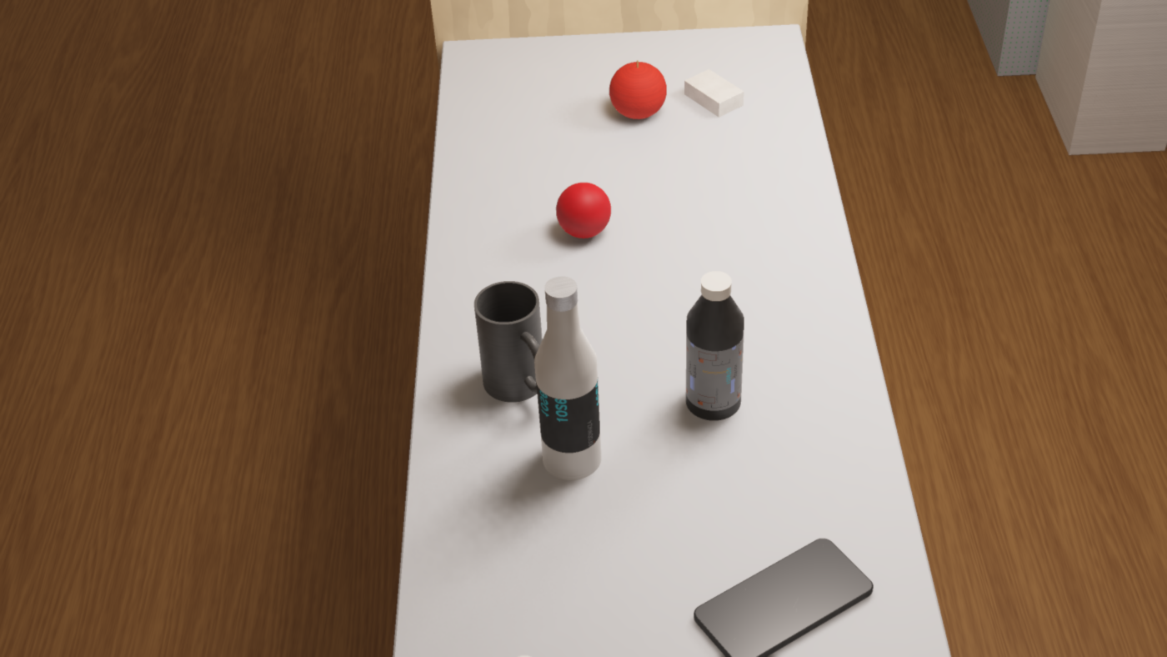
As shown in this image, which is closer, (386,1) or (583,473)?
(583,473)

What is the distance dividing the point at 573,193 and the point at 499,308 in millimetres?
228

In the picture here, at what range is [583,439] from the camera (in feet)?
4.959

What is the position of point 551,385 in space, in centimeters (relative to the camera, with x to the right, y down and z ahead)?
(-3.0, 5.4, 146.2)

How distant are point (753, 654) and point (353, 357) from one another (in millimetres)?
1536

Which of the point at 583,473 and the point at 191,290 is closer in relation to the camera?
the point at 583,473

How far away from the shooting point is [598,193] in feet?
5.884

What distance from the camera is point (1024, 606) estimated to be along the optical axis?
2317mm

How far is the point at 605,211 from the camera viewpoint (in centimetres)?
179.5

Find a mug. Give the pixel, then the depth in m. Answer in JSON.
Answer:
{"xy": [508, 339], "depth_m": 1.571}

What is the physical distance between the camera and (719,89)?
79.08 inches

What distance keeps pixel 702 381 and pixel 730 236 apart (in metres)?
0.307

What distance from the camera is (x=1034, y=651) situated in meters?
2.257

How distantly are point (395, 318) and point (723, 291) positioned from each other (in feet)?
4.715

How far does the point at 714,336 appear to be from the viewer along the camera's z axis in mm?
1521

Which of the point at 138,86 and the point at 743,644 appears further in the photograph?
the point at 138,86

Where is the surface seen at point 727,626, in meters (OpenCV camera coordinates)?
(0.130, 0.270, 1.397)

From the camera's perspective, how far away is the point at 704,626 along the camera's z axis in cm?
139.9
